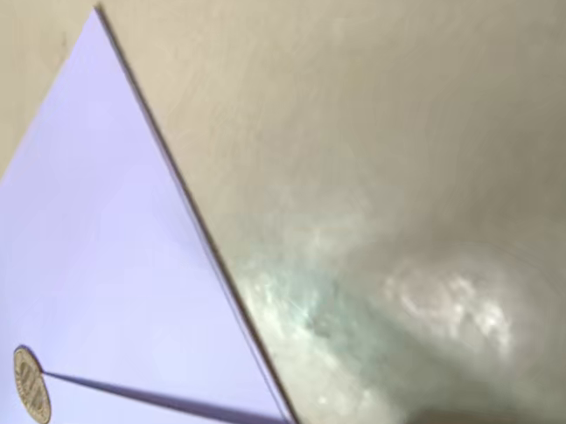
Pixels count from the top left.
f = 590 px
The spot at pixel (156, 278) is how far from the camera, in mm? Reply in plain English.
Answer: The spot at pixel (156, 278) lies at roughly 137 millimetres from the camera.
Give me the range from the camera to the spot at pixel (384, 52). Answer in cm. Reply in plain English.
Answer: The spot at pixel (384, 52) is at a depth of 8.8 centimetres.
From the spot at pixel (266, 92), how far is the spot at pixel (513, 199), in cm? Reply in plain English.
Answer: The vector from the spot at pixel (266, 92) to the spot at pixel (513, 199) has a length of 4.3 centimetres.
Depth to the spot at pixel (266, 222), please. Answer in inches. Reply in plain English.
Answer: From the lens, the spot at pixel (266, 222) is about 4.4 inches away.
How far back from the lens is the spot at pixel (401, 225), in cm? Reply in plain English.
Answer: The spot at pixel (401, 225) has a depth from the camera of 9.3 centimetres.
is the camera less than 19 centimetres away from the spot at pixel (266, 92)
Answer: Yes.
